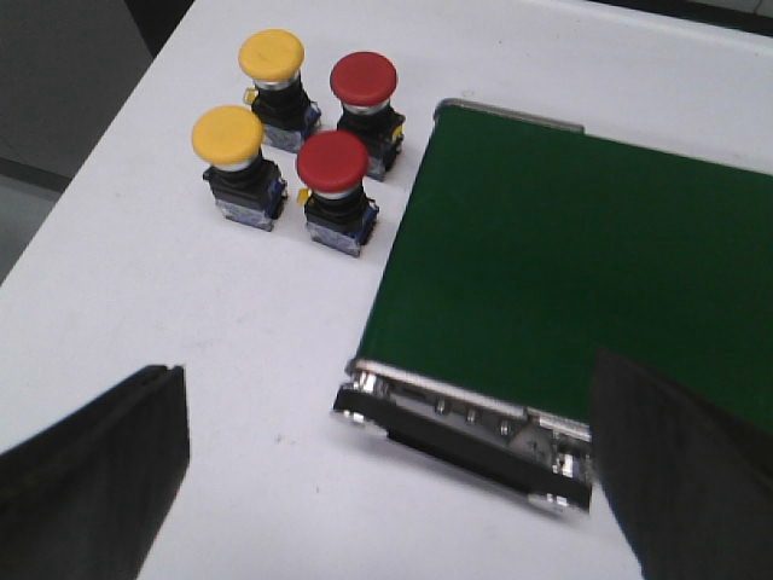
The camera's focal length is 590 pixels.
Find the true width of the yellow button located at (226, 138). 3.7 cm
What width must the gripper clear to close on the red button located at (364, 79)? 3.6 cm
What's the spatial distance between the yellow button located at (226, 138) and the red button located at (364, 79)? 8.3 cm
